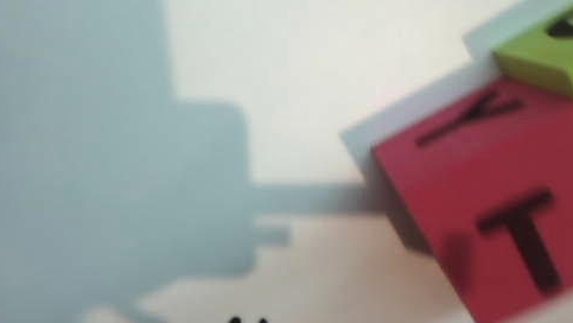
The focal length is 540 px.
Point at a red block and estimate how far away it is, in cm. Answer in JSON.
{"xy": [505, 183], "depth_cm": 14.1}
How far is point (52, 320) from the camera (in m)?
0.197
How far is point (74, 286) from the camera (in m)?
0.194
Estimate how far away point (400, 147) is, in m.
0.169
